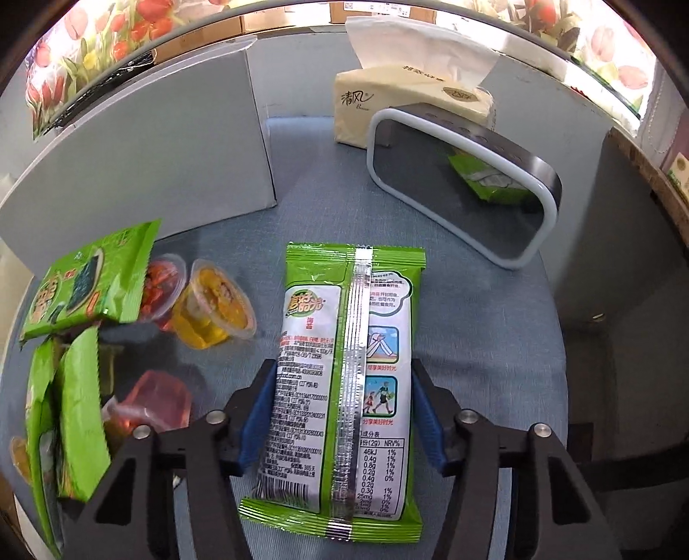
Q: The point at column 379, row 418 — depth? Roughly is fine. Tell me briefly.
A: Its depth is about 4 inches.
Q: Give the depth of the point at column 296, row 354 relative to the camera. Roughly is fine. Answer in a sentence.
A: The camera is 4 inches from the point at column 296, row 354.
Q: If I'm looking through this camera, how far away is the point at column 544, row 415? Roughly is fine. Tell me briefly.
A: Around 4 inches.
Q: Next: the point at column 386, row 373 or the point at column 435, row 219, which is closer to the camera? Answer in a sentence.
A: It looks like the point at column 386, row 373 is nearer.
Q: Is the point at column 284, row 97 in excess of 5 inches from the lens? Write 1 for yes and 0 for no.
A: 1
Q: I want to know how far the point at column 452, row 179 is from the camera. Roughly is fine. Tell me briefly.
A: Somewhere near 6 inches.
